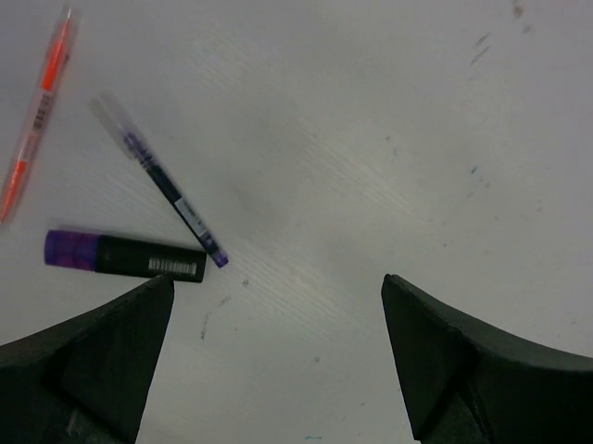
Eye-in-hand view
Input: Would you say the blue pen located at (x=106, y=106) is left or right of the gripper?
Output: Left
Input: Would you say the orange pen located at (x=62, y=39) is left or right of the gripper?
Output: Left
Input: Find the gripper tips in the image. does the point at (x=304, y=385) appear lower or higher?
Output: Lower
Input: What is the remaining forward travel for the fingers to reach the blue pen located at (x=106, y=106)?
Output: Approximately 0.14 metres
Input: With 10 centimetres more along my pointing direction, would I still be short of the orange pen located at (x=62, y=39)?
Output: Yes
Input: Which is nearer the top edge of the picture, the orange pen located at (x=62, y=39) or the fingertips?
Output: The orange pen located at (x=62, y=39)
